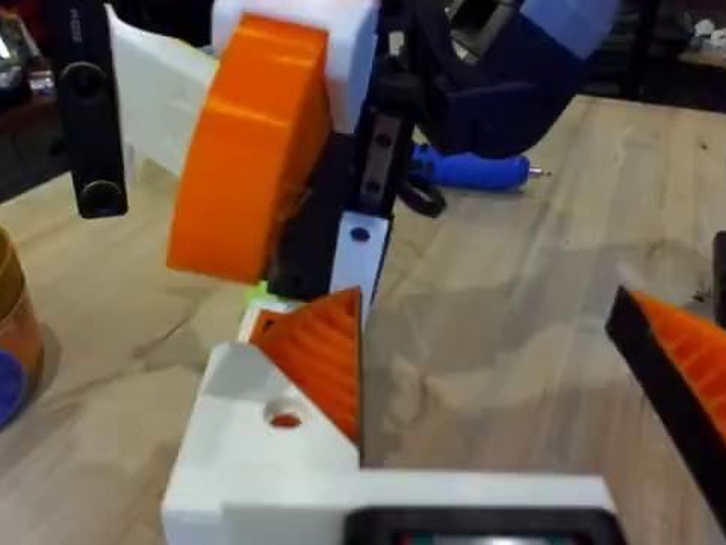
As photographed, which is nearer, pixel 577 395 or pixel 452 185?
pixel 577 395

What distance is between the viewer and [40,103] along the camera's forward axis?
1135 millimetres

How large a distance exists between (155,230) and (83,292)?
0.349ft

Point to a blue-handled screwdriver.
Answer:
(474, 164)

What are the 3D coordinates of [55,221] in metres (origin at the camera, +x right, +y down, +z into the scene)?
(-0.316, -0.052, 0.561)

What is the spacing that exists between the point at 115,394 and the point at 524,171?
1.457 feet

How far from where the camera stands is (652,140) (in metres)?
0.730

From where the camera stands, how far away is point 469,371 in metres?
0.387

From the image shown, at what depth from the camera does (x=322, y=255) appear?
0.690 ft

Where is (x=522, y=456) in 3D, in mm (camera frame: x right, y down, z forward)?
(95, 110, 330)

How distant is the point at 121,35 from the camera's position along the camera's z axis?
0.802 feet

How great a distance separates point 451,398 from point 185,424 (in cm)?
17.4

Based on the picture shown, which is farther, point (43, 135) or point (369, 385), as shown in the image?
point (43, 135)

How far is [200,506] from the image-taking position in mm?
88

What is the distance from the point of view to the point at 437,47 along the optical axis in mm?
266

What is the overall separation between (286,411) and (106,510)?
25.1cm

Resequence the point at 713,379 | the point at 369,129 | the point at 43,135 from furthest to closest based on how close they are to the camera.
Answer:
the point at 43,135
the point at 369,129
the point at 713,379

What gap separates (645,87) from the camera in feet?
5.500
